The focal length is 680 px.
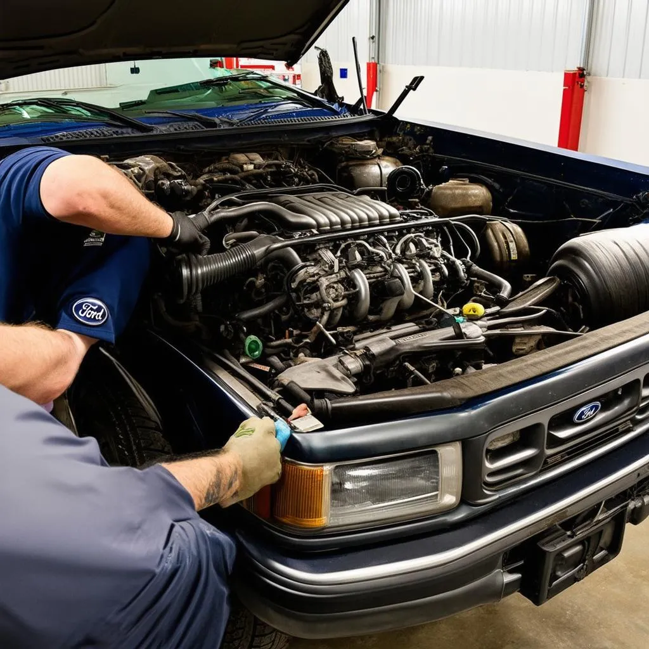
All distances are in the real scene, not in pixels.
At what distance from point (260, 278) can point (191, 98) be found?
5.16 ft

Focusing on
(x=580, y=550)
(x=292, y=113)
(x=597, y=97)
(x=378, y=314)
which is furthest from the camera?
(x=597, y=97)

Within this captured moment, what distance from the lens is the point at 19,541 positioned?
816 millimetres

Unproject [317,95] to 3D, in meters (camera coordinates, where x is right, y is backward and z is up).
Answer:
(-0.04, -3.55, 1.21)

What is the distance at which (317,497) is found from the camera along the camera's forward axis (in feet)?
4.57

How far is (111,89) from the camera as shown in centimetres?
300

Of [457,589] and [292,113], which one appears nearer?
[457,589]

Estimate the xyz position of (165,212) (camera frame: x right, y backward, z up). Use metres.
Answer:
(-0.42, -1.78, 0.30)

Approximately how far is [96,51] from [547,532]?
2424 mm

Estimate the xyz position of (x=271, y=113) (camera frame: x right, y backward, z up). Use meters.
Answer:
(-0.24, -3.04, 0.95)

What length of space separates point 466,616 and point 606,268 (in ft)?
3.87

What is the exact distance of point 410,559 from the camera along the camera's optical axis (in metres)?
1.42

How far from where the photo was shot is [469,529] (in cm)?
150

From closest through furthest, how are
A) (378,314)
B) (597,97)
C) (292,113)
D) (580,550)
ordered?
1. (580,550)
2. (378,314)
3. (292,113)
4. (597,97)

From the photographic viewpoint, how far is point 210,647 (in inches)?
45.3

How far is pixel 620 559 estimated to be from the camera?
2.37 meters

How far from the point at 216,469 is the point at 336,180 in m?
1.90

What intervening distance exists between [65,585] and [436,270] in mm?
1560

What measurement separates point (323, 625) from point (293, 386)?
507mm

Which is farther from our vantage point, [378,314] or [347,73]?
[347,73]

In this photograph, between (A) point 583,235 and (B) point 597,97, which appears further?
(B) point 597,97

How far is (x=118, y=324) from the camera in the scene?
174 centimetres

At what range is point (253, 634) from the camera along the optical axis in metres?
1.64
